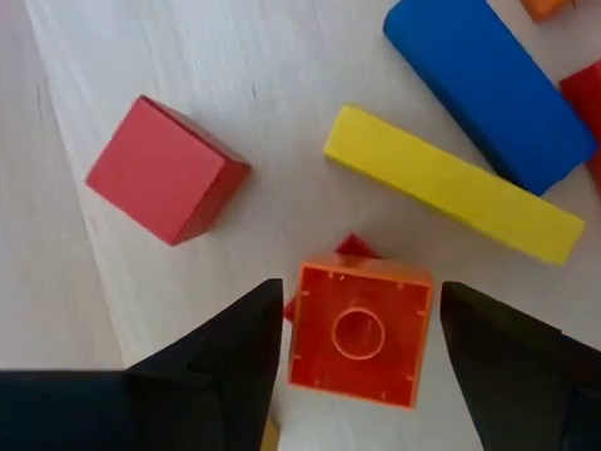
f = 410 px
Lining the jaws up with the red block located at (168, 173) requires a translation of 5.0 cm to the left and 3.2 cm up.
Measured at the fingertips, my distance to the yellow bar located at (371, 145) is 4.3 cm.
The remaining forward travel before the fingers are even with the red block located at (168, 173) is 1.2 cm.
